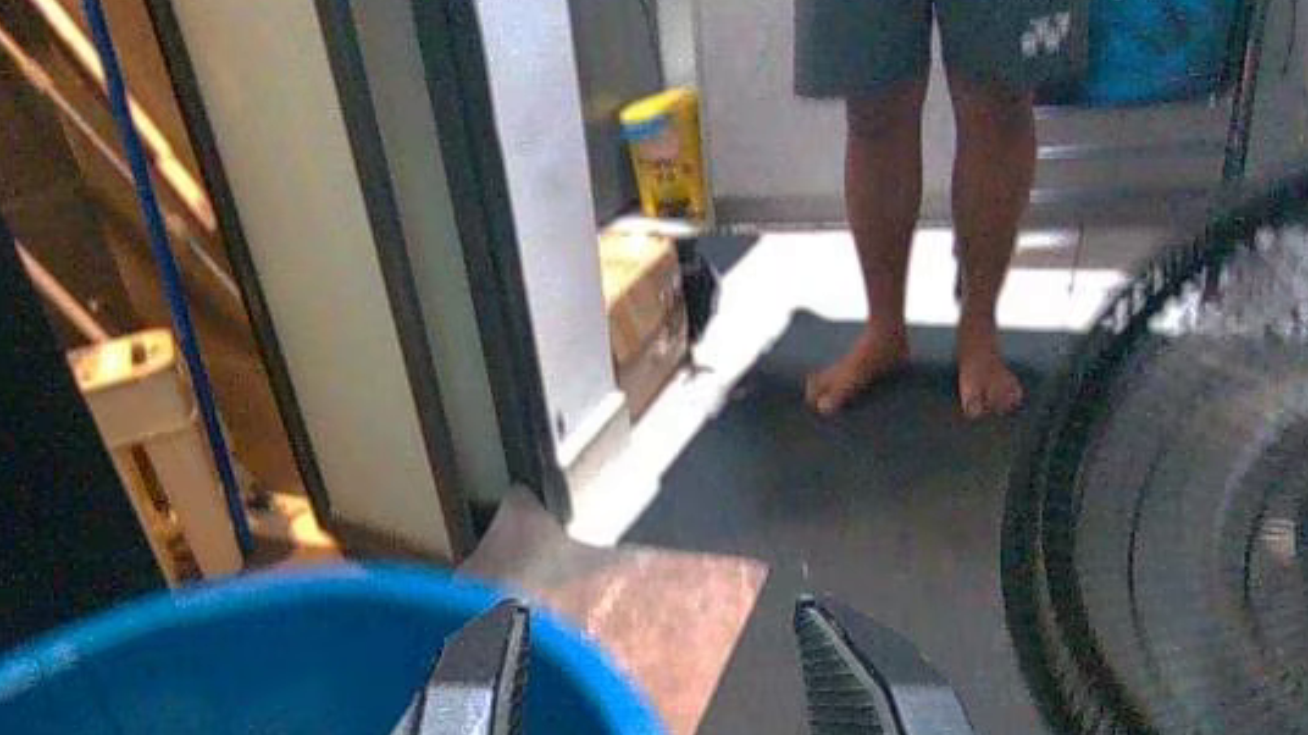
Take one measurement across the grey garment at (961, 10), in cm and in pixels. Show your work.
True size ≈ 34.7 cm
Edges: (796, 10), (1087, 10)
Apparent size = 1087 - 796 = 291 px
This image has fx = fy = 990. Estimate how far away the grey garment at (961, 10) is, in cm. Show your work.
Distance = focal length · true size / apparent size = 990 · 34.7 / 291 = 118.1 cm
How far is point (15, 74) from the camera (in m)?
1.254
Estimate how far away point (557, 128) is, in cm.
121.3
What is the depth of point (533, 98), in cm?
116.1
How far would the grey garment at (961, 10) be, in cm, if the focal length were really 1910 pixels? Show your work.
Distance = focal length · true size / apparent size = 1910 · 34.7 / 291 = 227.8 cm
